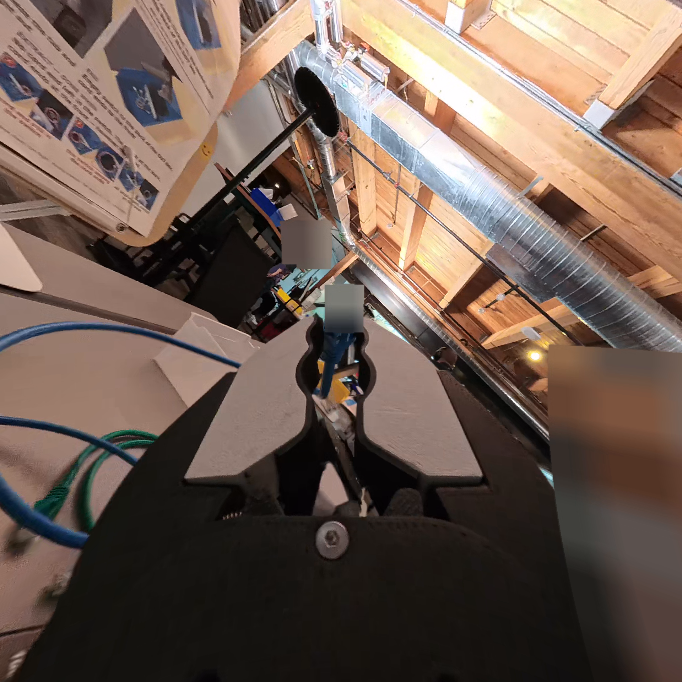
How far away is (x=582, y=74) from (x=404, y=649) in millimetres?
3179

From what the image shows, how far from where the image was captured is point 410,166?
2763 millimetres

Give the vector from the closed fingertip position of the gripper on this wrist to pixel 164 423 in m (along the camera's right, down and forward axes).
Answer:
(-0.236, 0.120, 0.240)

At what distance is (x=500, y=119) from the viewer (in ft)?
6.827

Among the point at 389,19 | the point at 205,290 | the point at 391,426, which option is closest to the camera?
the point at 391,426

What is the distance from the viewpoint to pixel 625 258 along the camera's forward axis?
107.04 inches

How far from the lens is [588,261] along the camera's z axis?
85.49 inches

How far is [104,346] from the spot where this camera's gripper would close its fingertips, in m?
0.418

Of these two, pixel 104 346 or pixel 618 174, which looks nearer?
pixel 104 346

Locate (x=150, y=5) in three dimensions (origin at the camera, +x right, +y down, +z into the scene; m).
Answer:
(-0.201, -0.354, 0.303)

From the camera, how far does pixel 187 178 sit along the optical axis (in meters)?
0.433

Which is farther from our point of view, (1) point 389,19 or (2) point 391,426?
(1) point 389,19

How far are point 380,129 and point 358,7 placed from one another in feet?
2.723

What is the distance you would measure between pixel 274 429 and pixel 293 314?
14.600 feet

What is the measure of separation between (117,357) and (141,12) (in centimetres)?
39.4

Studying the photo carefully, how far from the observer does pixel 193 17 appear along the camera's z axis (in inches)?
13.66

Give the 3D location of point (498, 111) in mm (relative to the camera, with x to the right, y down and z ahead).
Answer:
(1127, -1644, 2051)

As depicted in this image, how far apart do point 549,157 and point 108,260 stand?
330.6 centimetres

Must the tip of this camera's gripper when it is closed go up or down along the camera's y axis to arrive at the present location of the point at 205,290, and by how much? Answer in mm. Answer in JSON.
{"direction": "up", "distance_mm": 175}

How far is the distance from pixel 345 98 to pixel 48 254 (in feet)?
10.787

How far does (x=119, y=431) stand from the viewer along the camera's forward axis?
30.5 centimetres

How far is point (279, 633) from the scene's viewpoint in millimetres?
40

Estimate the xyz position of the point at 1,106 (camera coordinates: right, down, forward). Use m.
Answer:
(-0.287, -0.198, 0.242)

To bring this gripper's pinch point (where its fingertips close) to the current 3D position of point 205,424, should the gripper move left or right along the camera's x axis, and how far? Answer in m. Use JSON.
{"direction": "left", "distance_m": 0.036}

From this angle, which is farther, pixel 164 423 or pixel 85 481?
pixel 164 423

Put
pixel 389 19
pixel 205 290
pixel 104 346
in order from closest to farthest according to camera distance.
pixel 104 346
pixel 205 290
pixel 389 19

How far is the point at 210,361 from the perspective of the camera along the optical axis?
449mm
